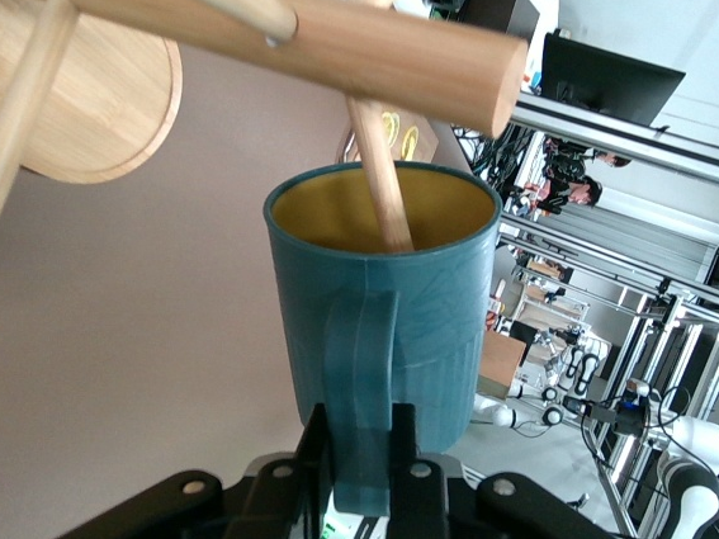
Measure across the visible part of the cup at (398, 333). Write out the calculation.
Real span ≈ 6.6 cm
Opposite edges: (289, 352), (483, 319)
Span in the image = √((483 - 289)² + (352 - 319)²) = 197 px
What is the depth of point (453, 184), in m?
0.192
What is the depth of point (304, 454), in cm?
12.7
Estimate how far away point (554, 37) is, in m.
1.144
